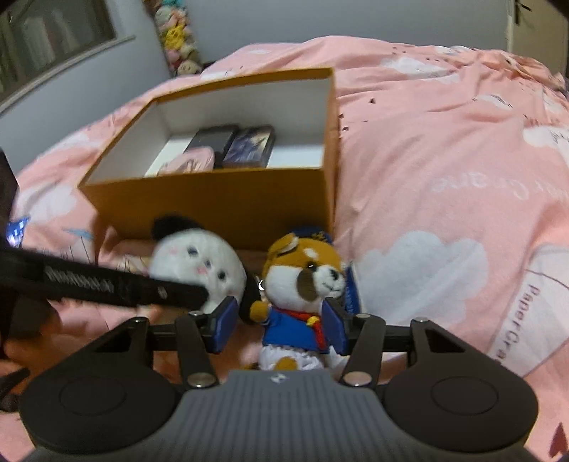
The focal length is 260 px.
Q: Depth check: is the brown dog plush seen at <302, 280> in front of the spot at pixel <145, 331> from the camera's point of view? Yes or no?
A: no
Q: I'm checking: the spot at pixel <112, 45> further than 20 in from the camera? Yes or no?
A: yes
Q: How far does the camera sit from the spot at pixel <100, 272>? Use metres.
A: 0.109 m
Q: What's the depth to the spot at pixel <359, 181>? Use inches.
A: 10.6 in
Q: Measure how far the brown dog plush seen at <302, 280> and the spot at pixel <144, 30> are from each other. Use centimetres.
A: 223.3 cm
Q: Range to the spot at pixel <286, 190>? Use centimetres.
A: 20.4 cm
